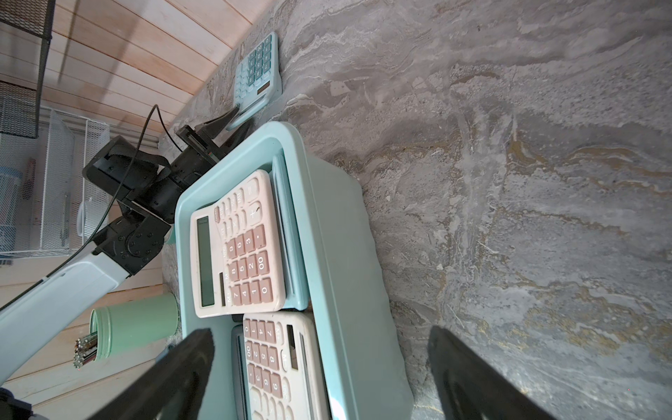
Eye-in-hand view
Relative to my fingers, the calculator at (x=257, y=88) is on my left.
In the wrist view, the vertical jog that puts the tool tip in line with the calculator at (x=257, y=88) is 8 cm up.
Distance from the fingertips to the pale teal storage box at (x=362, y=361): 10 cm.
